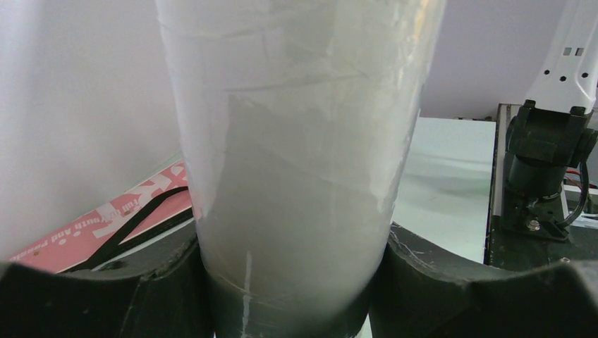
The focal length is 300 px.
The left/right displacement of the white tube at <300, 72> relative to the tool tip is 2 mm right.
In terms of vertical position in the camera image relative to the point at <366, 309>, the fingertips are further up.
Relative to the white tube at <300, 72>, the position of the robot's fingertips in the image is lower.
